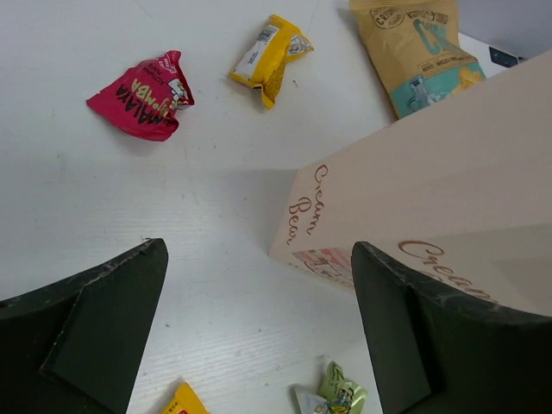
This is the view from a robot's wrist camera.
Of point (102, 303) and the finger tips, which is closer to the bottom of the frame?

Point (102, 303)

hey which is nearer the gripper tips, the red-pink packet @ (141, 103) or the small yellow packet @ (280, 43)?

The red-pink packet

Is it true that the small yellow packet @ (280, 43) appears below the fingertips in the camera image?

No

